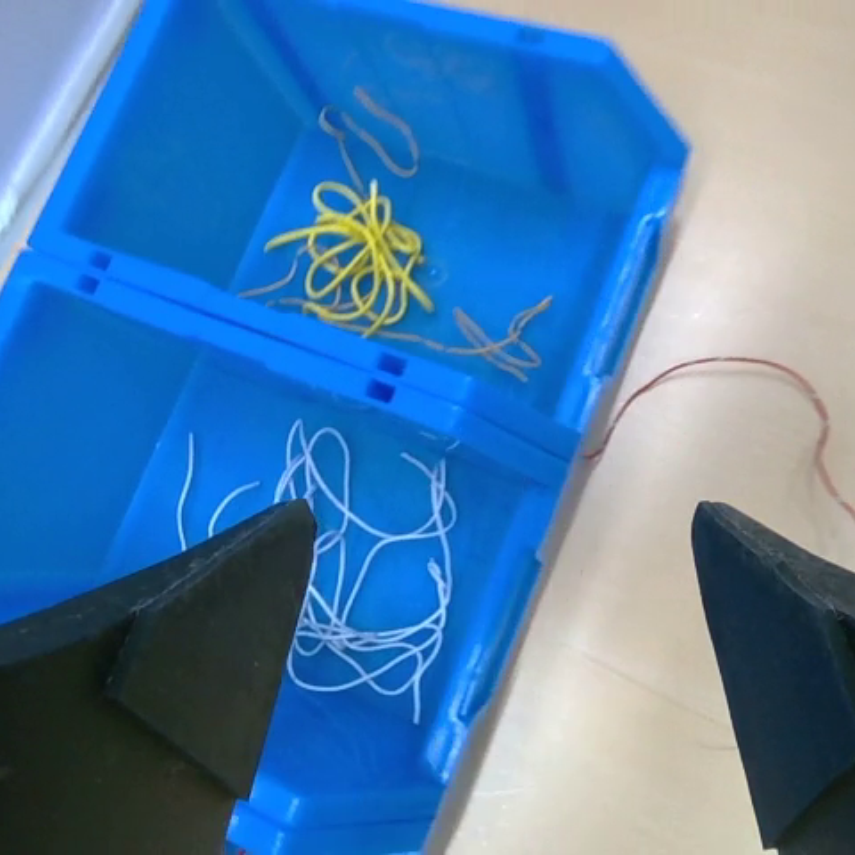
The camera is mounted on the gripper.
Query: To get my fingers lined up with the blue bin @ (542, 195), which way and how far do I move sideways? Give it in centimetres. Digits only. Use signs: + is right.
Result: +1.4
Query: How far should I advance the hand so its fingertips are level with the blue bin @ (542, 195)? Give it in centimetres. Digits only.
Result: 25.2
